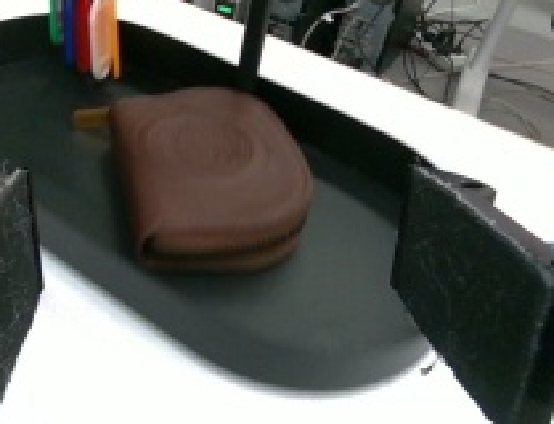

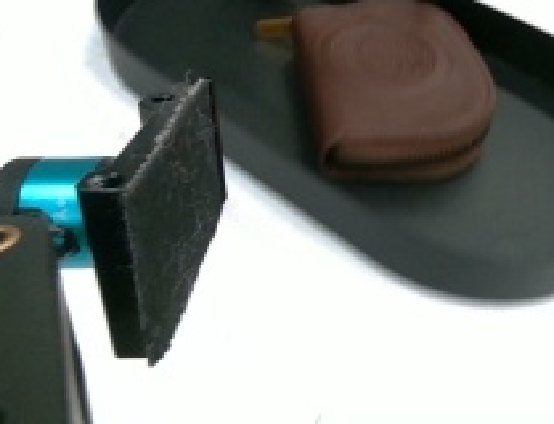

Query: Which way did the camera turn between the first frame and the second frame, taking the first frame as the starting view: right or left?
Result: left
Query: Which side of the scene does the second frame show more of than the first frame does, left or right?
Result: left
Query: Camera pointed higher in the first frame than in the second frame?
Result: yes
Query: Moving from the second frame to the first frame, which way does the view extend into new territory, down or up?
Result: up
